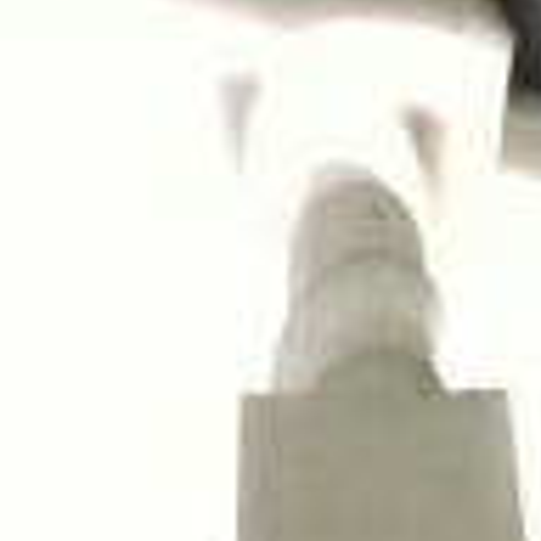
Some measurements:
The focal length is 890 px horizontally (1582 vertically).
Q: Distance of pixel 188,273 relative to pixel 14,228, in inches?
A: About 1.3 in.
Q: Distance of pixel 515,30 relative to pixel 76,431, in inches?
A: About 3.9 in.
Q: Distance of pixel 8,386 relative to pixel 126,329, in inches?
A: About 1.0 in.
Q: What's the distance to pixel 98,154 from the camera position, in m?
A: About 0.173 m.
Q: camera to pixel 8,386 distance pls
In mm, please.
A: About 184 mm.
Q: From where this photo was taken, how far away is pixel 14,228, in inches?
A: About 6.9 in.
